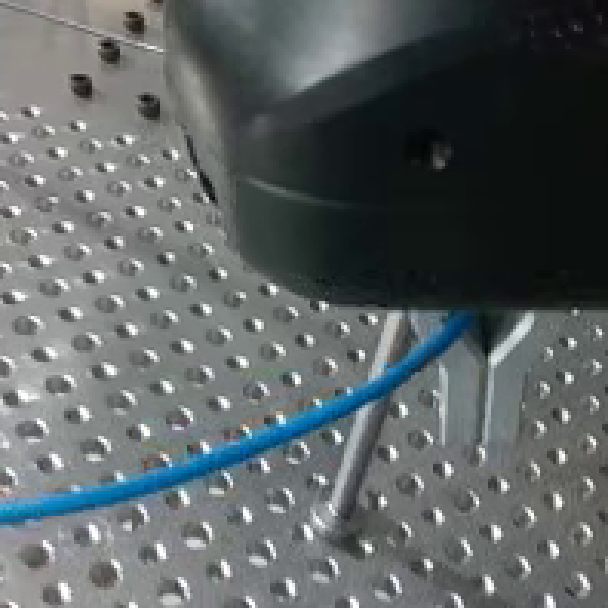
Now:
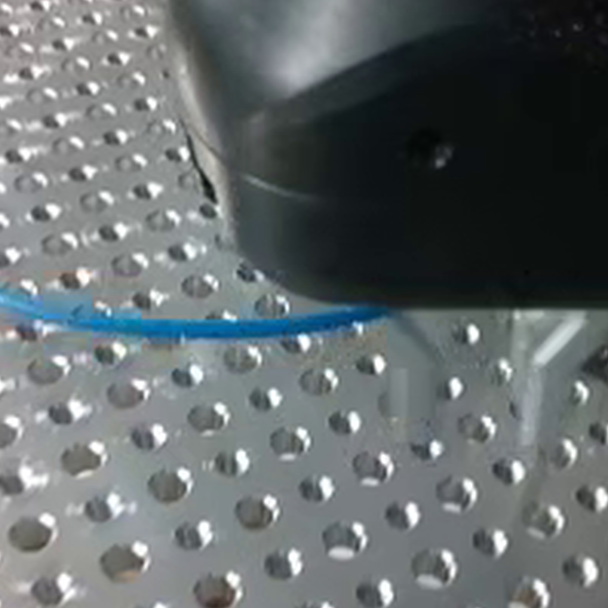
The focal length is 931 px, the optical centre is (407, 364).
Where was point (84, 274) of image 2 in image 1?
out of view
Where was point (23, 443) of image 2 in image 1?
out of view
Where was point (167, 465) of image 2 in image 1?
out of view
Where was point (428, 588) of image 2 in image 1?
out of view
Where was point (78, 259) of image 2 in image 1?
out of view
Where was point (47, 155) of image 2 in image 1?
out of view
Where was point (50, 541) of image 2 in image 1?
out of view
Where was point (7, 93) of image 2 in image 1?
out of view
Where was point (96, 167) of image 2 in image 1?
out of view
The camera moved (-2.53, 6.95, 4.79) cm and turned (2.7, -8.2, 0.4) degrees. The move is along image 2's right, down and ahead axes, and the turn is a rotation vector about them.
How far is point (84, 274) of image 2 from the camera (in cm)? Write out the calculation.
In image 1: out of view, so can't triangulate
Depth ≈ 24.4 cm
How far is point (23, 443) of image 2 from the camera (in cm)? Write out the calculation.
In image 1: out of view, so can't triangulate
Depth ≈ 20.6 cm
